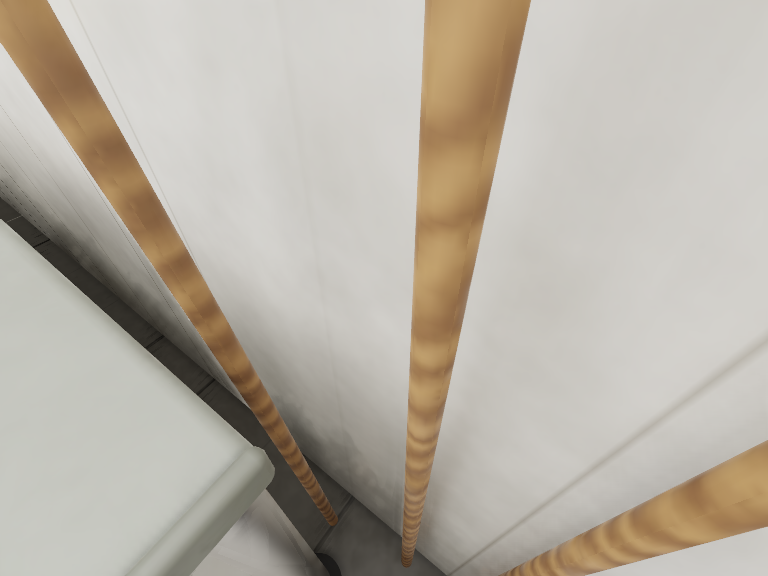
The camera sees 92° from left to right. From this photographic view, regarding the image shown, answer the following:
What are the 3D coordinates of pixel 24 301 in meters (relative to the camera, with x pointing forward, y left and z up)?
(0.321, 0.309, -0.012)

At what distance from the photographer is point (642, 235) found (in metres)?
0.178

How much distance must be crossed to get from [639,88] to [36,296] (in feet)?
1.472

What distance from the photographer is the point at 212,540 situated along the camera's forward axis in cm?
21.5

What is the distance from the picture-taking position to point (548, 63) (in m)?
0.160

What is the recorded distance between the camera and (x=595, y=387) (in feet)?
0.836

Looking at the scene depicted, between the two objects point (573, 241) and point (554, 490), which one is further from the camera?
point (554, 490)

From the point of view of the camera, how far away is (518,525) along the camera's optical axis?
47.3 cm

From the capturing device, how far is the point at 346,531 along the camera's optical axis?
97.6 centimetres

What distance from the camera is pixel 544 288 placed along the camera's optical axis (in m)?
0.231

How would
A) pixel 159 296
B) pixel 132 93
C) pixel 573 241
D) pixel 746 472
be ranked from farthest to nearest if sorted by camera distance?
1. pixel 159 296
2. pixel 132 93
3. pixel 573 241
4. pixel 746 472

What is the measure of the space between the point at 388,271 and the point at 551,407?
169 millimetres

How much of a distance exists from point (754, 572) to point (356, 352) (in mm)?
374

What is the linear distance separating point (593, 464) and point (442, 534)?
527mm

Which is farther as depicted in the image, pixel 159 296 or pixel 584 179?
pixel 159 296

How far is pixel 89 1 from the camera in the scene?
343 millimetres

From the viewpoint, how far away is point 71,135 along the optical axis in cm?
19.3

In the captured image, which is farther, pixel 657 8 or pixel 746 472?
pixel 746 472

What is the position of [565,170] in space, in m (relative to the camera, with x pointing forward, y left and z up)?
(0.182, -0.088, 0.057)

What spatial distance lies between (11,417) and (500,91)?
1.153 feet

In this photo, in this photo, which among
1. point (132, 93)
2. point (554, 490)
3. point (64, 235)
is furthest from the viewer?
point (64, 235)

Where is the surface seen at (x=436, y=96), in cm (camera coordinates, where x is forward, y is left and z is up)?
(10.2, -1.4, 5.2)

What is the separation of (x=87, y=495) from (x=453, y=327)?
0.782 ft
